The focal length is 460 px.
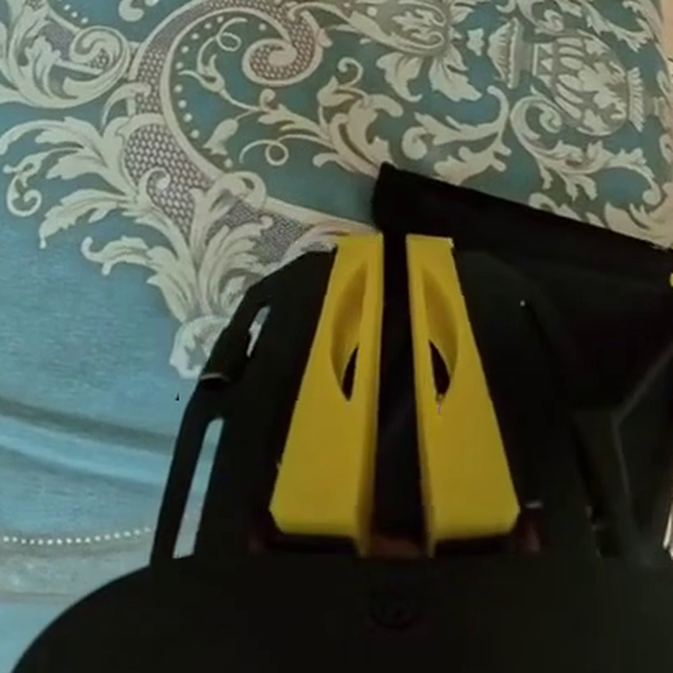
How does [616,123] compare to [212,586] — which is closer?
[212,586]

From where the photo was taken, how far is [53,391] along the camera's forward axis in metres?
0.185

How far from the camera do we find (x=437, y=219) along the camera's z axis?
0.678ft

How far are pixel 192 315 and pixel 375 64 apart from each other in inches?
5.75

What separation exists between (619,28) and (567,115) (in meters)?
0.093

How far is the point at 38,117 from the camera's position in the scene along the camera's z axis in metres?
0.177

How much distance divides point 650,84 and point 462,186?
0.163 metres

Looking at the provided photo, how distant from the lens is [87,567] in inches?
7.46

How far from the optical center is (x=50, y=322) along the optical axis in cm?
18.4

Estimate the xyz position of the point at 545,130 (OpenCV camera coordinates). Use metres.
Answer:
(0.110, -0.107, 0.210)

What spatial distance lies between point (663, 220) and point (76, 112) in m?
0.320

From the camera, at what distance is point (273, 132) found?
0.193 m

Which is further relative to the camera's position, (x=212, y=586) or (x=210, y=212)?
(x=210, y=212)

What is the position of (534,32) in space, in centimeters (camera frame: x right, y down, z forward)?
(11.1, -17.2, 20.8)

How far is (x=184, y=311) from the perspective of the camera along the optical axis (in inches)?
7.56

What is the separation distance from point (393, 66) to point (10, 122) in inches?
7.50

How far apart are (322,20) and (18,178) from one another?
16.5 centimetres

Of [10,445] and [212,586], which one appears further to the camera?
[10,445]

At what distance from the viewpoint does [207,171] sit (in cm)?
19.0

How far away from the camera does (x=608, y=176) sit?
21.5 centimetres

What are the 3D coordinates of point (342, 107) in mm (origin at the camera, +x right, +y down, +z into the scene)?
(1, -106, 197)
